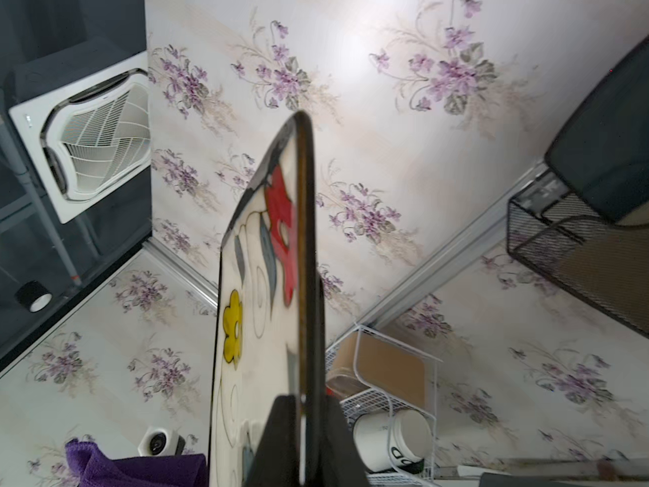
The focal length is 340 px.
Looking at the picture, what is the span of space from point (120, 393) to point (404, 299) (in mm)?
688

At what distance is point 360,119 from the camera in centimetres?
43.4

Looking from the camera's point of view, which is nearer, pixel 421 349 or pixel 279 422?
pixel 279 422

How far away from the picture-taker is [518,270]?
18.37 inches

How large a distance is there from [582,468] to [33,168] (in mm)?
2542

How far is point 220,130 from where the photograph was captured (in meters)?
0.557

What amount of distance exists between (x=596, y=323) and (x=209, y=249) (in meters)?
0.727

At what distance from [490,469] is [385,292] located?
459mm

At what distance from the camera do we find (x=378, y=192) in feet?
1.618

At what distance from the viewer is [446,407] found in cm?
74.2

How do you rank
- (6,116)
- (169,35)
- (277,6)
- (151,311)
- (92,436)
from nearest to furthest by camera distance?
(277,6), (169,35), (92,436), (151,311), (6,116)

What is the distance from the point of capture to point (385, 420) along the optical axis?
22.38 inches

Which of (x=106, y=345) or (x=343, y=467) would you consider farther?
(x=106, y=345)

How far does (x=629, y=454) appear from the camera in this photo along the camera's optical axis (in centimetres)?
54.9

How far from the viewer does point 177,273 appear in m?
0.914

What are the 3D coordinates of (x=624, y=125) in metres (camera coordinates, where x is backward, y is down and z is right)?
(-0.250, -0.079, 0.212)

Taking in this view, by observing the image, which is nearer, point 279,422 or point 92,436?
point 279,422

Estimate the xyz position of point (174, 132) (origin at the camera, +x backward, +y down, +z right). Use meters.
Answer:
(-0.615, -0.200, -0.290)

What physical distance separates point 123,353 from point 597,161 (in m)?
0.932

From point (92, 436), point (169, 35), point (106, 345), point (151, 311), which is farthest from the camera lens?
point (151, 311)

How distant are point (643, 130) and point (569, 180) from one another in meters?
0.052

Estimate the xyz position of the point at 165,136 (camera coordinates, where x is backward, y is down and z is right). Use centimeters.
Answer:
(-63.4, -20.0, -31.9)

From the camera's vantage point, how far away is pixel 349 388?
1.999 ft
